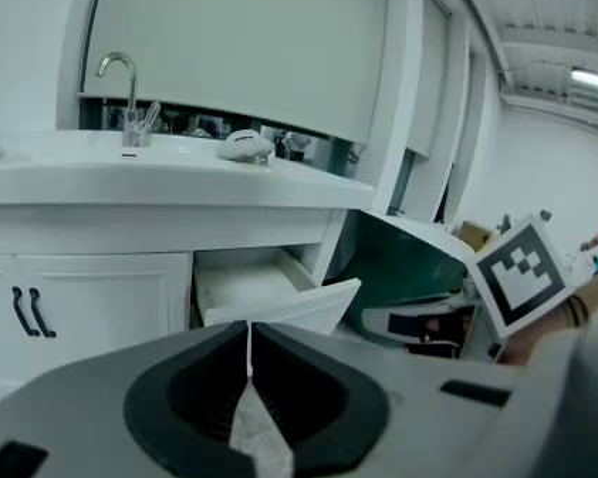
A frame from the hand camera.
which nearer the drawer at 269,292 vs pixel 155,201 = pixel 155,201
